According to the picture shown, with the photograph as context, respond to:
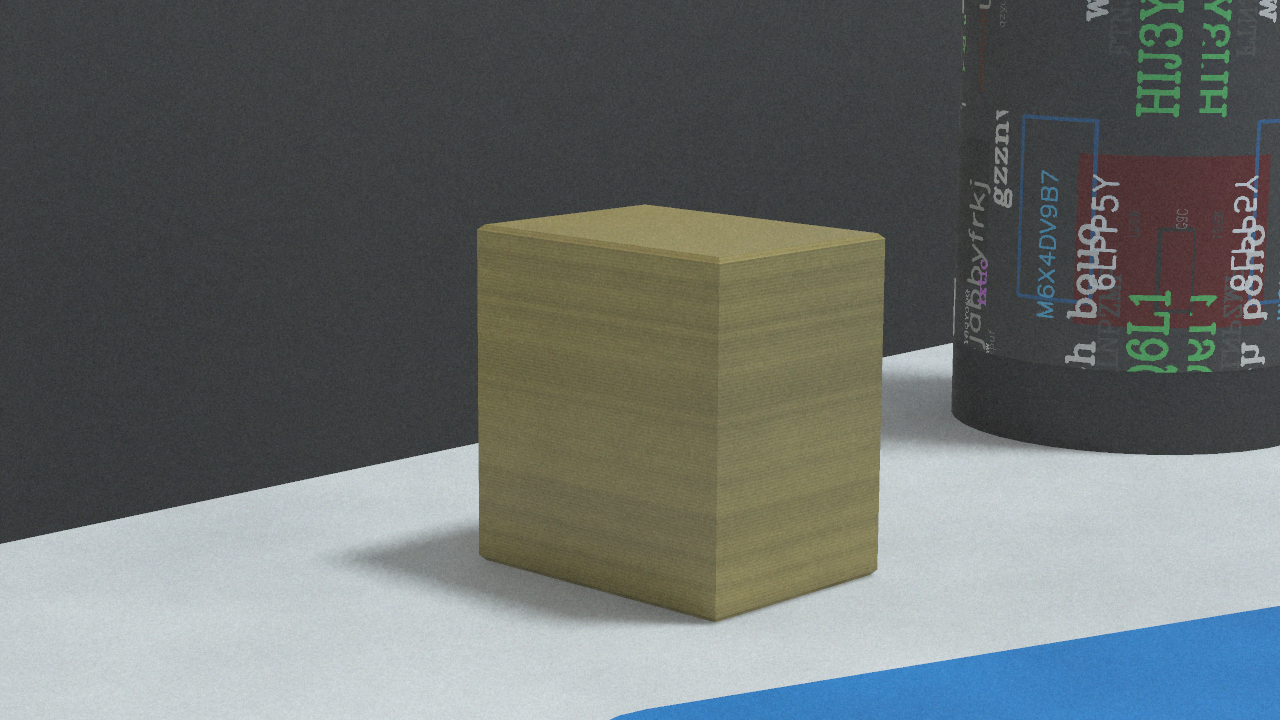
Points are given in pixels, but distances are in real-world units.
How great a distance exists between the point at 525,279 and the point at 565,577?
43 millimetres

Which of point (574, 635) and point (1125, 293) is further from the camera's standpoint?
point (1125, 293)

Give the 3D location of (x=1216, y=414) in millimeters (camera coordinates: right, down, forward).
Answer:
(103, 10, 442)

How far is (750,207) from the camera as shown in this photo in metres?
0.76

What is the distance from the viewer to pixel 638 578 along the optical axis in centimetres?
34.8

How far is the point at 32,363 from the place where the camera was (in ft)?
1.90

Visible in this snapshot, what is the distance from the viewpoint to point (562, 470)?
356 mm

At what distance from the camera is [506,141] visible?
680mm

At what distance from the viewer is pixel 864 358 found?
0.35 metres

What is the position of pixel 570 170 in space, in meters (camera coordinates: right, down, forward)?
(-0.020, -0.053, 0.700)

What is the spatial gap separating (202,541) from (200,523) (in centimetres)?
1.1

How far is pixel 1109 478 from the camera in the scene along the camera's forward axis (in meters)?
0.42

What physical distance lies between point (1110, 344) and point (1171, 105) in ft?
0.14

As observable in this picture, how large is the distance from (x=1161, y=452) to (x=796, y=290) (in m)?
0.13

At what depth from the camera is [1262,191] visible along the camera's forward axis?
1.436ft

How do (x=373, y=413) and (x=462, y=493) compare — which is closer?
(x=462, y=493)

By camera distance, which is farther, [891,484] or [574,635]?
[891,484]
